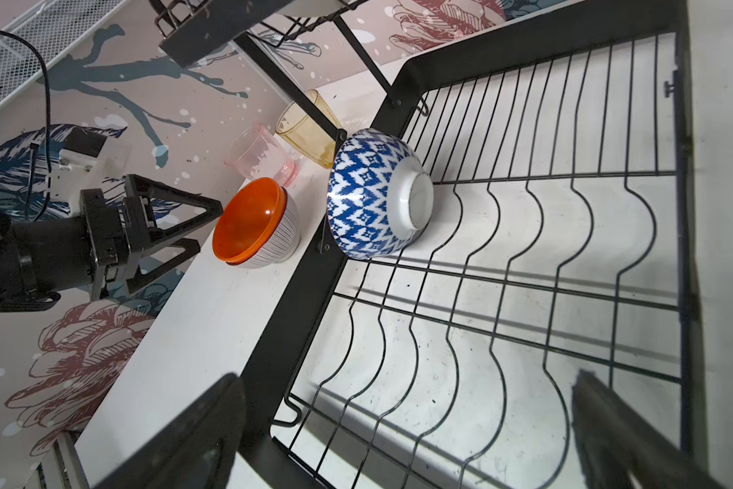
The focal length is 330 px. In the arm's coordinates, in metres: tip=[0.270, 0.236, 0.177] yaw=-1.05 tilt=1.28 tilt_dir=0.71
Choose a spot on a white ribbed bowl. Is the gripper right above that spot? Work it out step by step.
White ribbed bowl: at (284, 244)
Where the gripper would land: (544, 459)
Offset right in the picture ≈ -0.253 m
Offset up in the picture ≈ 0.219 m
Picture right, in the arm's axes = (cos(yaw), sin(yaw)) = (cos(-1.05), sin(-1.05)) = (0.498, -0.867)
Picture up, in the arm's axes = (-sin(yaw), cos(yaw)) = (0.867, 0.498)
Move = offset right × picture right + offset up × picture up = -0.253 × (0.498, -0.867) + 0.219 × (0.867, 0.498) = (0.064, 0.328) m
Target = tip + move = (0.270, 0.236) + (0.064, 0.328) = (0.334, 0.564) m
Distance to move = √(0.064² + 0.328²) = 0.334 m
Lined up (within 0.02 m)? 0.334 ≥ 0.02, so no
